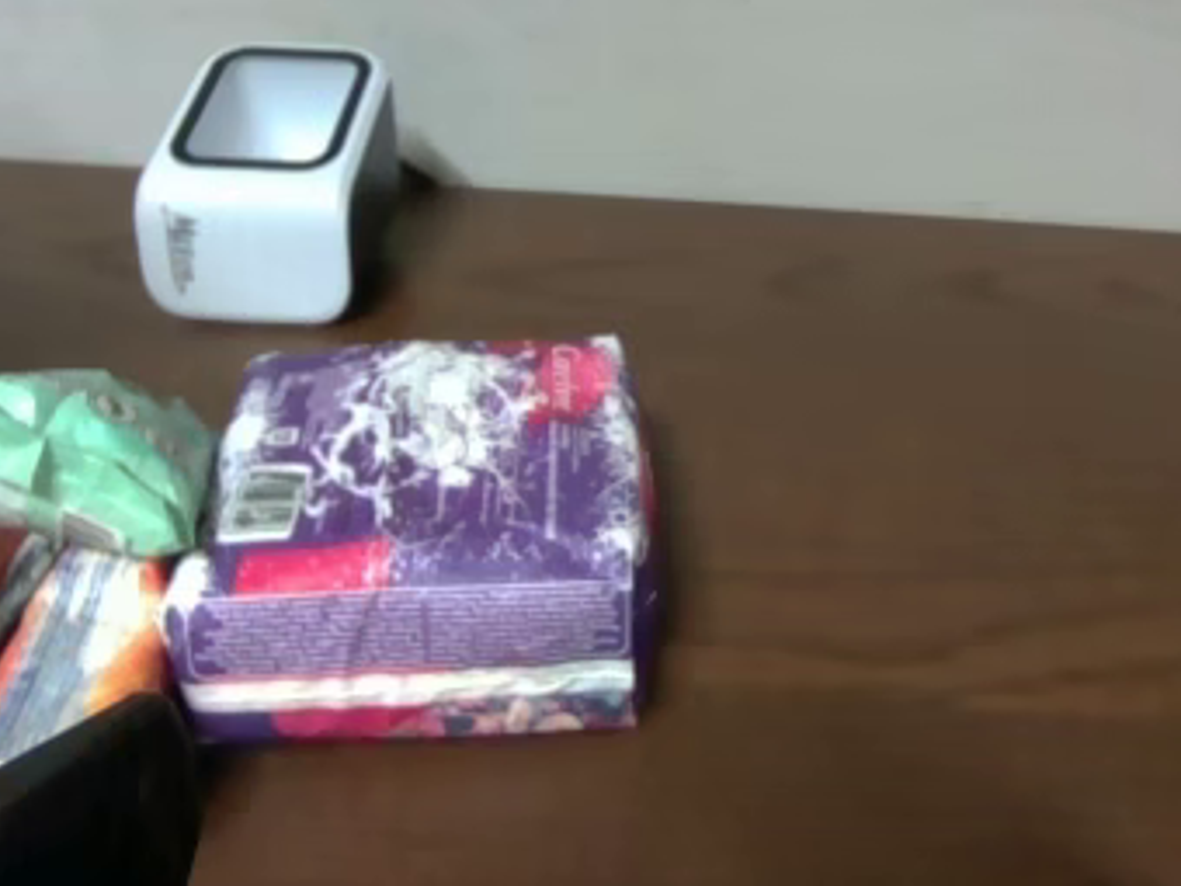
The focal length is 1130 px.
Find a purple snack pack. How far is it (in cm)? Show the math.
Position in the image: (408, 602)
Edges: (208, 542), (646, 534)
Span in pixels = sqrt((646 - 208)^2 + (542 - 534)^2) = 438 px
Physical span ≈ 10.7 cm
Depth = focal length * physical span / span in pixels = 1130 * 10.7 / 438 = 27.6 cm
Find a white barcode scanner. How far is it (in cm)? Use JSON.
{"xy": [269, 178], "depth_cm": 45.4}
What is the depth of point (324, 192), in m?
0.452
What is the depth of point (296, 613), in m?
0.267
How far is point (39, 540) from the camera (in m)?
0.301
